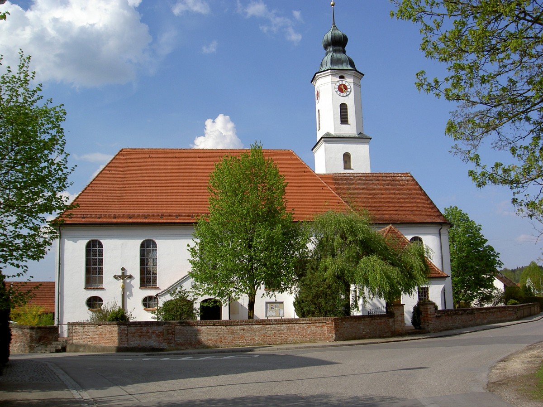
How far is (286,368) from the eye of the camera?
45.9ft

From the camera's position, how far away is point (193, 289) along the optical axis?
88.3 feet

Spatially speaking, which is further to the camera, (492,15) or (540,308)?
(540,308)

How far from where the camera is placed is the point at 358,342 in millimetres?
22078

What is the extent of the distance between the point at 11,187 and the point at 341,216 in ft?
49.1

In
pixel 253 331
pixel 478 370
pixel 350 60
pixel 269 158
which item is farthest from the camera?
pixel 350 60

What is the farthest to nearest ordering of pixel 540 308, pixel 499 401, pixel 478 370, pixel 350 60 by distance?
pixel 540 308 → pixel 350 60 → pixel 478 370 → pixel 499 401

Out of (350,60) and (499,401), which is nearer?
(499,401)

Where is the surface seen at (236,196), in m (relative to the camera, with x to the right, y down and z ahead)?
(-1.62, -0.35, 24.81)

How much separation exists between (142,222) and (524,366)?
838 inches

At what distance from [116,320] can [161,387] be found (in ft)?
48.4

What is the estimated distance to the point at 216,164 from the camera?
26.2 metres

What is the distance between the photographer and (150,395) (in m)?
10.3

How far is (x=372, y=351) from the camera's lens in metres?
17.9

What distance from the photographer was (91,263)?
95.8 ft

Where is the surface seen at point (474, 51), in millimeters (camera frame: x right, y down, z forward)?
(3772, -2813, 9867)

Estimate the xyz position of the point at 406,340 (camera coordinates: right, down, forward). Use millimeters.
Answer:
(5864, 5963, 23125)

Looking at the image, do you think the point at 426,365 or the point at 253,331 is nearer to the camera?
the point at 426,365

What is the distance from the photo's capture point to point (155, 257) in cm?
2945

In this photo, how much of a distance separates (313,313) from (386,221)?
10.5 meters

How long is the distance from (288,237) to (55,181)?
43.8 ft

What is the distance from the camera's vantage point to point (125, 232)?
29.5 m

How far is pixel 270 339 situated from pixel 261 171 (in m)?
7.89
